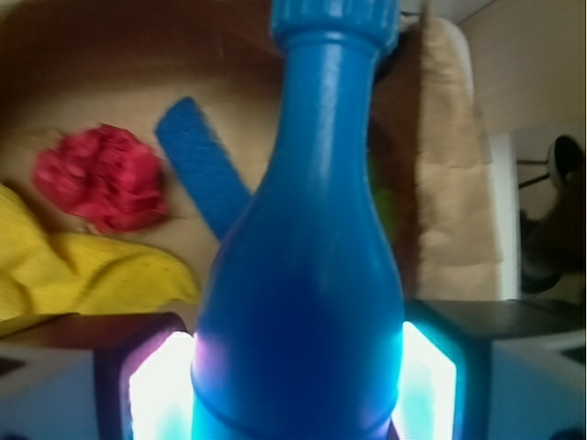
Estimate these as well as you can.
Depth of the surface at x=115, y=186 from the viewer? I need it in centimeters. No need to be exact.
13 centimeters.
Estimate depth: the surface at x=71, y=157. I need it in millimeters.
126 millimeters.
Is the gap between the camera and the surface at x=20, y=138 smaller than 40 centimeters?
Yes.
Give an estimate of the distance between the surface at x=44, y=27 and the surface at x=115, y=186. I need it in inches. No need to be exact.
3 inches.
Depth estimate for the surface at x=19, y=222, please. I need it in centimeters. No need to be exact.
13 centimeters.
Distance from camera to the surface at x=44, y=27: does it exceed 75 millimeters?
Yes.
